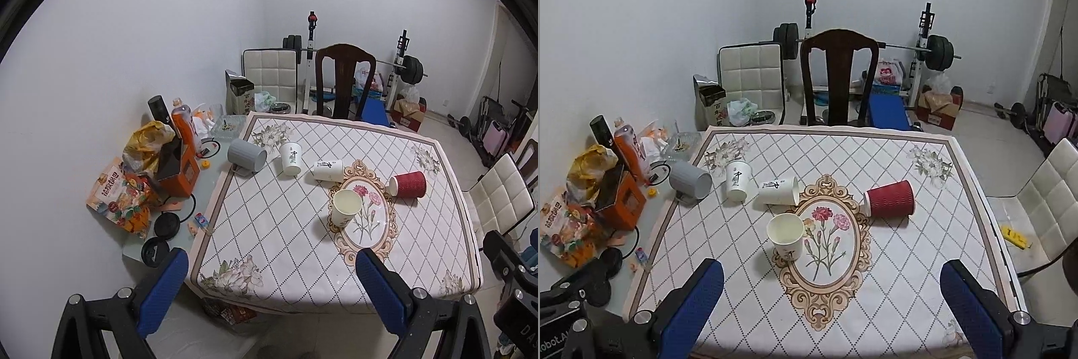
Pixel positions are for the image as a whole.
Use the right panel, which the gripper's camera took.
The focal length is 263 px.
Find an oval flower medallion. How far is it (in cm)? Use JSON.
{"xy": [828, 250], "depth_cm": 56.7}
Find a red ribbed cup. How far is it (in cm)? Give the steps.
Pixel: (889, 199)
Edges: (870, 205), (914, 196)
Size in the image = sqrt((914 - 870)**2 + (205 - 196)**2) = 45 px
Actual size ~ 10.5 cm
Depth = focal length * actual size / size in the image = 263 * 10.5 / 45 = 61.4 cm
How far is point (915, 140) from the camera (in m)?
0.867
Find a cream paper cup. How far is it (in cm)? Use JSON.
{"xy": [786, 236], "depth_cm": 51.9}
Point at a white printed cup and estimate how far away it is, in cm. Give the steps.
Pixel: (779, 190)
Edges: (778, 179), (778, 205)
Size in the image = 205 - 179 = 26 px
Actual size ~ 6.2 cm
Depth = focal length * actual size / size in the image = 263 * 6.2 / 26 = 62.7 cm
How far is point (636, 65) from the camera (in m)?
0.693
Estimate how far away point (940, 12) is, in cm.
188.4
